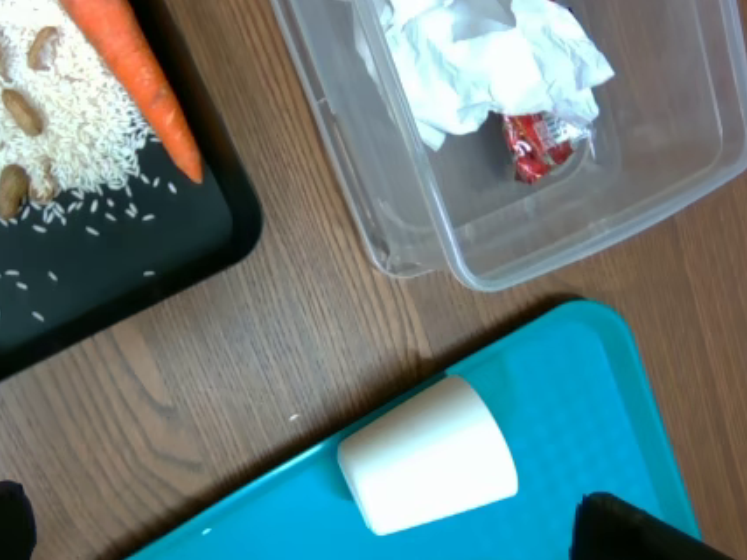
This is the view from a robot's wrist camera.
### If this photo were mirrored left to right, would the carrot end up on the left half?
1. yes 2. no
2

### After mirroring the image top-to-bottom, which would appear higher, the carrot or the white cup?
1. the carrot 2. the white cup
2

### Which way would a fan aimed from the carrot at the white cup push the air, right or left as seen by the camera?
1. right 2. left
1

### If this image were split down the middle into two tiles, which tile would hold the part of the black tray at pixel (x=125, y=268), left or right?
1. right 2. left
2

